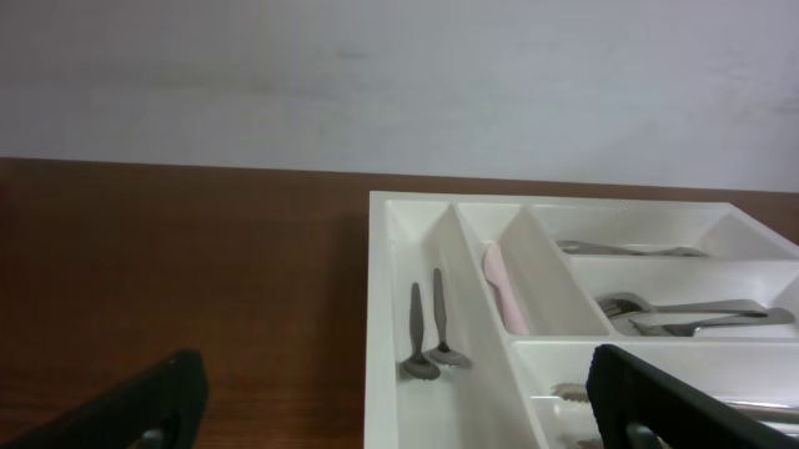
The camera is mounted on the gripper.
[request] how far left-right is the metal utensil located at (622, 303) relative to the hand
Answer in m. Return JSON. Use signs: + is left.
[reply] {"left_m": -0.202}
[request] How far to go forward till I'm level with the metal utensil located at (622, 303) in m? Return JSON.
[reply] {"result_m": 0.228}
